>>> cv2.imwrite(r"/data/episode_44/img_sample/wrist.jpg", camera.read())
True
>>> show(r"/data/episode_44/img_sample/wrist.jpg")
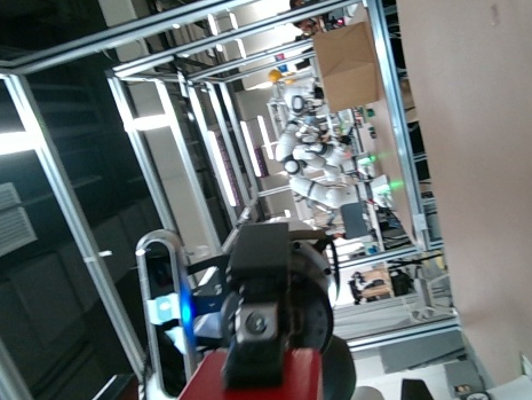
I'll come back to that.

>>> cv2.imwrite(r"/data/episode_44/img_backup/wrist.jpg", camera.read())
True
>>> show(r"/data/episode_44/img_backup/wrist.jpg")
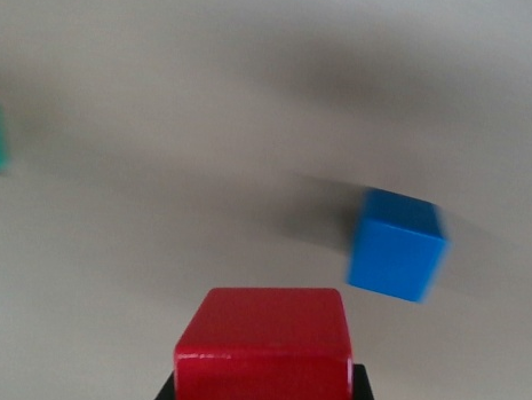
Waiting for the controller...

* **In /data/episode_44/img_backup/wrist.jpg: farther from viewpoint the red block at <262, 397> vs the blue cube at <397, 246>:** The blue cube.
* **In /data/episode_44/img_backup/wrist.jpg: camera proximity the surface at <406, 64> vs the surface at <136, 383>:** The surface at <406, 64>.
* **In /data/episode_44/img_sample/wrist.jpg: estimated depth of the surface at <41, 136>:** 1.4 m.
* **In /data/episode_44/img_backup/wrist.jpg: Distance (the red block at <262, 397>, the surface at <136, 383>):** 0.4 m.
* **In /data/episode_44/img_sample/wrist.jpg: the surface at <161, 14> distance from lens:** 1.3 m.
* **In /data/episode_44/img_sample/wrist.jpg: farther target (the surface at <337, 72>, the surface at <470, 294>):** The surface at <337, 72>.
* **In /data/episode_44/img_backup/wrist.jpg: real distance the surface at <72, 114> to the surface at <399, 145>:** 0.2 m.
